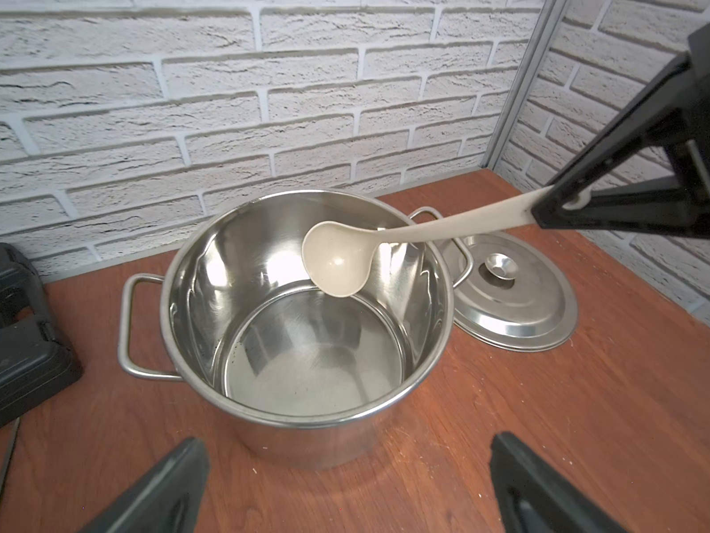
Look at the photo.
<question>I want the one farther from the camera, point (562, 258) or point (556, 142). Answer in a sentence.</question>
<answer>Point (556, 142) is further.</answer>
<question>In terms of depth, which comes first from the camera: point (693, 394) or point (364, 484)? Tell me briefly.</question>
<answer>Going with point (364, 484).</answer>
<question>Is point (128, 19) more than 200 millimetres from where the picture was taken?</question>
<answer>yes</answer>
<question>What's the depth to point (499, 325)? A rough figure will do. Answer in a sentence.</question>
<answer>I'd say 445 millimetres.</answer>
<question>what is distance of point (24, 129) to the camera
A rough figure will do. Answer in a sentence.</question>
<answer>The depth is 366 millimetres.</answer>
